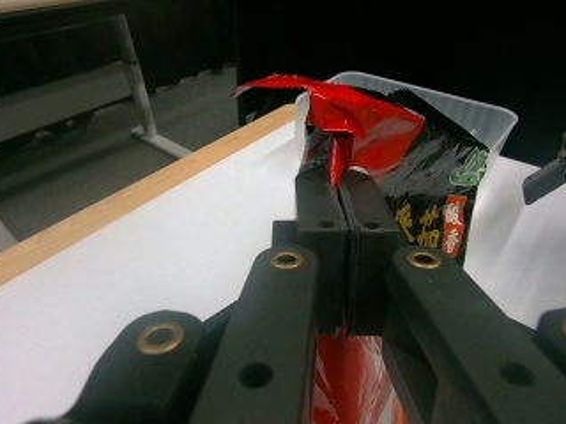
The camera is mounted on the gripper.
- Point <232, 128> nearer to the lens than point <425, 398>? Answer in JSON.
- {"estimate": false}
- Point <190, 99> nearer to the lens than the pouch at pixel <390, 177>? Answer in JSON.
- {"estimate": false}
- How far from the camera would you say point <137, 218> is? Use inches. Answer in JSON.
- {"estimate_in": 17.4}
- How far do you reckon the pouch at pixel <390, 177> is from point <48, 143>? Use inches. Answer in JSON.
- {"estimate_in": 86.8}
- How far is it from point <476, 121> over to point <232, 128>? Use inches. Answer in JSON.
- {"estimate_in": 66.1}
- In this picture, how far from the camera is point <48, 143>? Use inches. Answer in JSON.
- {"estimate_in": 76.8}
